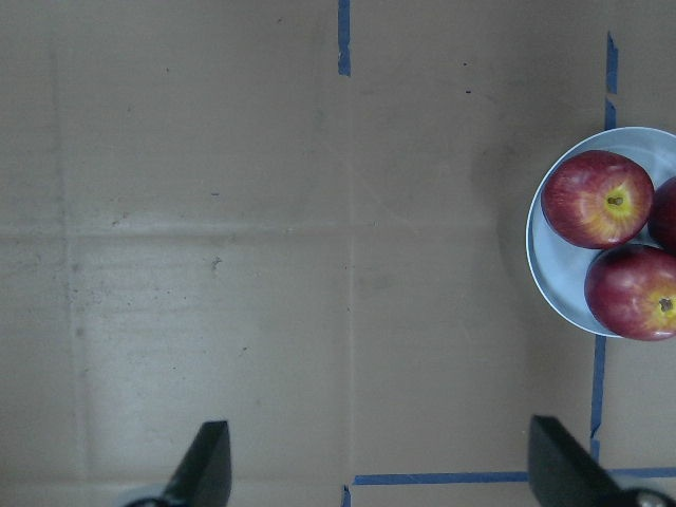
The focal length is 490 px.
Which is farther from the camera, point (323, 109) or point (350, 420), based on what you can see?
point (350, 420)

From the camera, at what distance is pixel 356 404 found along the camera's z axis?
45.4 cm

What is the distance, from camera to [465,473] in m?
0.464

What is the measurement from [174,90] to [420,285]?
0.273 m

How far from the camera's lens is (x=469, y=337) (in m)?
0.449

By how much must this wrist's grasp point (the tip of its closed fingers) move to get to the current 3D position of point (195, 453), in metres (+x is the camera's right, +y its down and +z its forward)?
(-0.049, -0.007, -0.036)

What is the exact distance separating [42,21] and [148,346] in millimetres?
291

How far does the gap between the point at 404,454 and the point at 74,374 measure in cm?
31.1

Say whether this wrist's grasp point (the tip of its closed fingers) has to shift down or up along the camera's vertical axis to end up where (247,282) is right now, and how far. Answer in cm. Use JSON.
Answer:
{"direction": "up", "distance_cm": 3.3}

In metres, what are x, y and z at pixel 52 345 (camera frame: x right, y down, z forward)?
(-0.258, 0.081, 0.439)

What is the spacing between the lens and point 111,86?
16.39 inches

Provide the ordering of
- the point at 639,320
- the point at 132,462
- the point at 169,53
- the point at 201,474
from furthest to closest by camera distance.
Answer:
the point at 132,462
the point at 169,53
the point at 639,320
the point at 201,474

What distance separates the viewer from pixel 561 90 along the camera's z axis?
426 mm

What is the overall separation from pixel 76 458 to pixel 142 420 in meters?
0.072

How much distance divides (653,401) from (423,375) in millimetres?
221

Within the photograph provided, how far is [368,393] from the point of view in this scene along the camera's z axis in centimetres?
45.3

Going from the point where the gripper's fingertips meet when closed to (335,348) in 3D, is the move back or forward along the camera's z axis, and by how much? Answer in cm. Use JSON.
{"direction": "forward", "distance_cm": 28.7}

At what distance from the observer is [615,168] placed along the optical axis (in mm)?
367

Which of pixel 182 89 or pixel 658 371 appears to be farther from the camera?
pixel 658 371

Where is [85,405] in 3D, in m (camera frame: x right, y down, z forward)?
(-0.232, 0.137, 0.446)

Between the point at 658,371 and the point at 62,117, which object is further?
the point at 658,371

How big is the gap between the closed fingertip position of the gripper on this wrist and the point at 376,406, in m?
0.306

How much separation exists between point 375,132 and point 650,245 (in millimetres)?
257

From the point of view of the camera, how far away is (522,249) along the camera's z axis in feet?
1.449

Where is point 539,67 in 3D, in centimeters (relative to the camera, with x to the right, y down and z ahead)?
(17.3, -16.3, 42.4)

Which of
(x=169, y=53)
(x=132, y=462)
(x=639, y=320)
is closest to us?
(x=639, y=320)

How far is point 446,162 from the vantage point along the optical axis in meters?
0.431
